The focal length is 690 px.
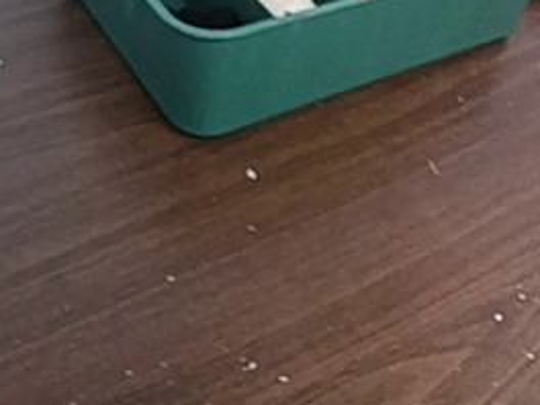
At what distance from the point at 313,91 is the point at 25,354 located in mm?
217

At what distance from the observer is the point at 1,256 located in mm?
319

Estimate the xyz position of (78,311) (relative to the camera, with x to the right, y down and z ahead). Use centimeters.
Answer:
(-8.8, 5.1, 30.7)

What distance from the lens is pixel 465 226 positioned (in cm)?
37.3

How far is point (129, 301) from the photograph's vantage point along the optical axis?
31.5 cm

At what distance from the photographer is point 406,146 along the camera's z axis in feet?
1.329

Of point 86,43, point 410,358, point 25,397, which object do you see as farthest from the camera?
point 86,43

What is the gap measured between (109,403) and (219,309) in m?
0.069

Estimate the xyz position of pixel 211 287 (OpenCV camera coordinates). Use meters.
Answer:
(-0.028, 0.041, 0.326)

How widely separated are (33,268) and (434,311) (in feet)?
0.651

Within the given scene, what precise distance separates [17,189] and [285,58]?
0.514 ft

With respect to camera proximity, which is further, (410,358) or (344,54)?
(344,54)

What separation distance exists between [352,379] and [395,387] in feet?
0.068

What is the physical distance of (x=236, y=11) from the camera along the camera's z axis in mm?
387

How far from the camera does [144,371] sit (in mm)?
294

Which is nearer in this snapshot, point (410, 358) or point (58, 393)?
point (58, 393)

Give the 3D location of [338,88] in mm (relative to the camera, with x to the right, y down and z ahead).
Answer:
(41, -68, 410)

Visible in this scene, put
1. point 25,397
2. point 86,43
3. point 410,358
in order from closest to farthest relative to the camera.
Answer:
point 25,397, point 410,358, point 86,43

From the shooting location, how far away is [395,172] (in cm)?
39.0

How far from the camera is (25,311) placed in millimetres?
302

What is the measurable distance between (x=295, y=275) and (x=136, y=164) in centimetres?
10.6

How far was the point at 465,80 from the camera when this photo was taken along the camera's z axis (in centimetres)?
45.4

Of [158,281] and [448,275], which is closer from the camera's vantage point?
[158,281]
